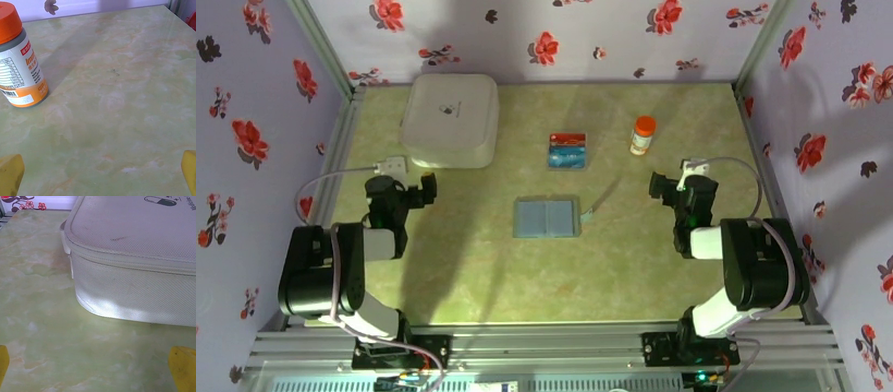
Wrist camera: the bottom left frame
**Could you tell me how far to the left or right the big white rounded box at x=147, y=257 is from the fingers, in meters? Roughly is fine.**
0.05 m right, roughly.

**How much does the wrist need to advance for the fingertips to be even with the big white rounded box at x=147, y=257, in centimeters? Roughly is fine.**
5 cm in the pointing direction.

